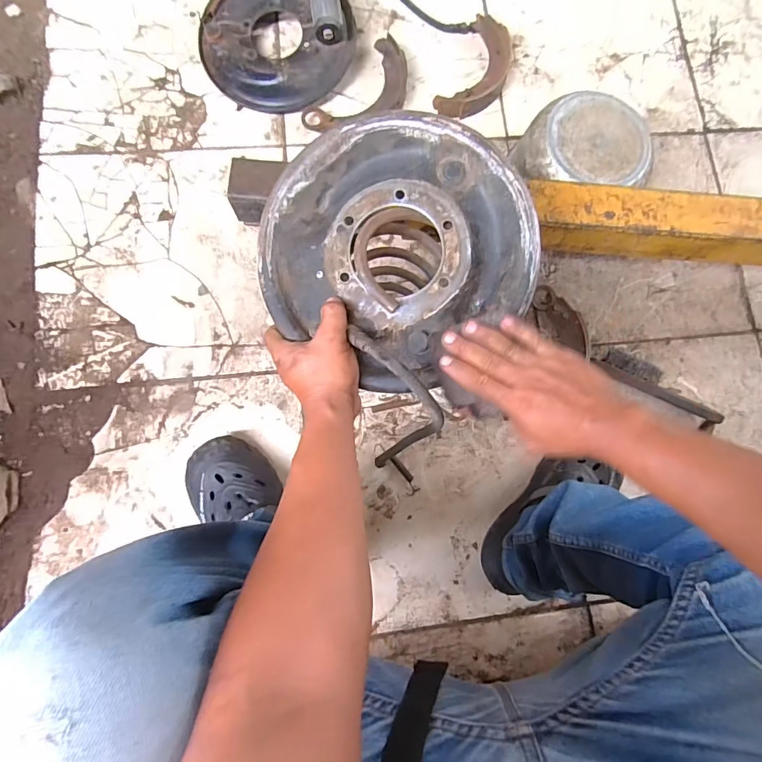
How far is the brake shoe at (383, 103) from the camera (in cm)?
79.2
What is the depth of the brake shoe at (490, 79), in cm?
81.6
